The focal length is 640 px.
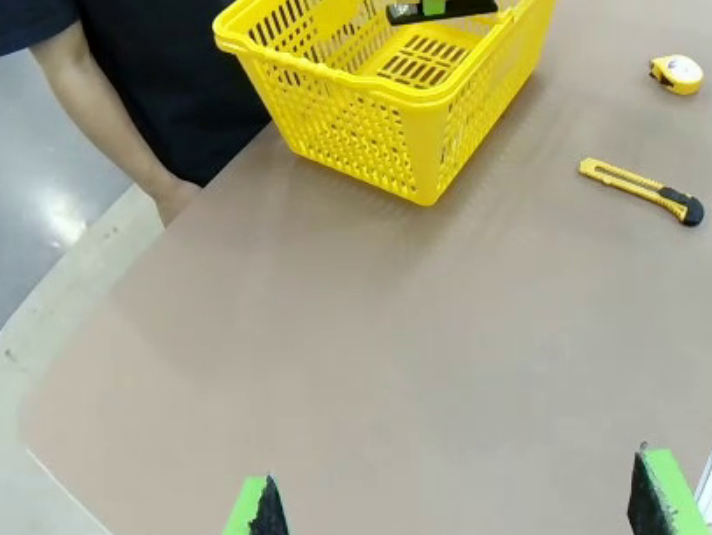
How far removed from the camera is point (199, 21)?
75.9 centimetres

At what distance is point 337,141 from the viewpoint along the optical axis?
0.62m

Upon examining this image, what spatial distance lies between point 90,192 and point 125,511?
179.3 centimetres

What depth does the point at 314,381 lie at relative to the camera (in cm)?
56.4

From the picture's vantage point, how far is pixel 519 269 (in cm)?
60.0

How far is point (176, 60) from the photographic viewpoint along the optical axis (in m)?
0.79

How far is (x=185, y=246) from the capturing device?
669mm

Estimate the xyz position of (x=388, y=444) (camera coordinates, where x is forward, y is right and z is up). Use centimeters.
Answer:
(52.2, 2.6, -14.9)

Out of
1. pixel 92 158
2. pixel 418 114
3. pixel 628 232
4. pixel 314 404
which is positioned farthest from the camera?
pixel 92 158

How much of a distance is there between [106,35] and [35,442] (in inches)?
19.60

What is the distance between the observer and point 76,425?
1.872 ft

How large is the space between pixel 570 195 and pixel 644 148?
0.404ft

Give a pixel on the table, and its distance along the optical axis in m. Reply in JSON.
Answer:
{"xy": [437, 385], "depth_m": 0.546}

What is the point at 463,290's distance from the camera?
59.5cm

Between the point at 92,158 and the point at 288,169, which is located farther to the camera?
the point at 92,158

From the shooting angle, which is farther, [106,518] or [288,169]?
[288,169]

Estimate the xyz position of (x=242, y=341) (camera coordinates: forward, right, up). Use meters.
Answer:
(0.597, -0.108, -0.069)

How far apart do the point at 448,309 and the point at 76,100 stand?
0.55 meters
